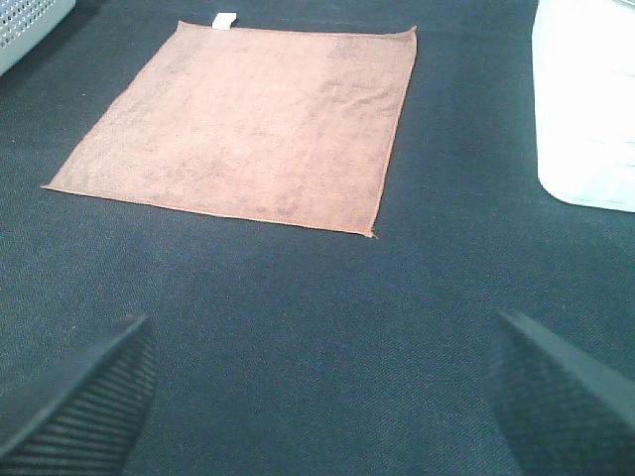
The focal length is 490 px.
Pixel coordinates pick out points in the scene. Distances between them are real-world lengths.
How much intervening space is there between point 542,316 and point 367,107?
0.973 ft

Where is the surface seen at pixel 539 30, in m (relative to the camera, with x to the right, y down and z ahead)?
(0.253, -0.218, 0.574)

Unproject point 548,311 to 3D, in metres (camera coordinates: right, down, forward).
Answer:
(0.179, 0.071, 0.390)

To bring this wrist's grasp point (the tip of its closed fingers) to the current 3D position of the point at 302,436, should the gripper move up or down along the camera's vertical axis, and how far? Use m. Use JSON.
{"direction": "down", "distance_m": 0.116}

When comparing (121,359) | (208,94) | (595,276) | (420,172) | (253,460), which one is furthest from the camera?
(208,94)

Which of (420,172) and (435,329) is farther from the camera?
(420,172)

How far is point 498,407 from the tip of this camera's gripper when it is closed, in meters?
0.04

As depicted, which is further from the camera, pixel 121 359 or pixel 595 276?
pixel 595 276

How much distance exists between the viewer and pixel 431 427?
339mm

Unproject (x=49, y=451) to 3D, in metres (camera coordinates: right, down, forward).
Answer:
(-0.040, 0.034, 0.074)

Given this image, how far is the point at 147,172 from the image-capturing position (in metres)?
0.52

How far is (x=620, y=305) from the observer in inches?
15.30

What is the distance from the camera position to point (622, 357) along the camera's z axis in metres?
0.36

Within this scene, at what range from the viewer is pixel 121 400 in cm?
10.0

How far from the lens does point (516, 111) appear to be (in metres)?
0.55

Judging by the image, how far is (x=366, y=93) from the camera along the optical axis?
1.918 ft

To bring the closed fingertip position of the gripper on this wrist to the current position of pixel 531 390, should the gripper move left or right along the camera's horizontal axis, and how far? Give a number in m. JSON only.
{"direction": "right", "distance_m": 0.042}

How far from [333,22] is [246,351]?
494mm

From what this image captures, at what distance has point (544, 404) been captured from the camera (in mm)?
94

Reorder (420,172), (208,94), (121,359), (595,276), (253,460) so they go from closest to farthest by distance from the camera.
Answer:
(121,359) → (253,460) → (595,276) → (420,172) → (208,94)

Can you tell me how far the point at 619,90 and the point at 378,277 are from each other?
0.23 metres

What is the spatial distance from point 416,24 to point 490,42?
0.337 feet

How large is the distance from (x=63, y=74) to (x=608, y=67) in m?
0.62

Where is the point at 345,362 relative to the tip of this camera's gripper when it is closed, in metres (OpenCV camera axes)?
(0.021, 0.075, 0.252)

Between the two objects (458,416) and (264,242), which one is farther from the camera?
(264,242)

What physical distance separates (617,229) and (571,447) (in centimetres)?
41.4

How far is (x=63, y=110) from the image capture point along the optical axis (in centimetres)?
59.9
